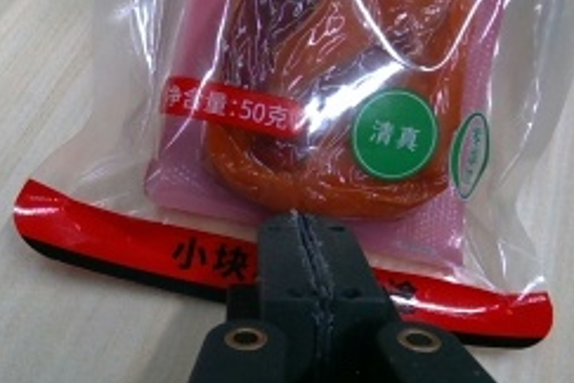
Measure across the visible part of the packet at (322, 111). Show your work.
Actual size ≈ 11.9 cm
Edges: (97, 80), (544, 143)
Apparent size = √((544 − 97)² + (143 − 80)²) = 451 px
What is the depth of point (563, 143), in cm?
14.0
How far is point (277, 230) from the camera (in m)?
0.092
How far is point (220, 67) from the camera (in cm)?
9.7
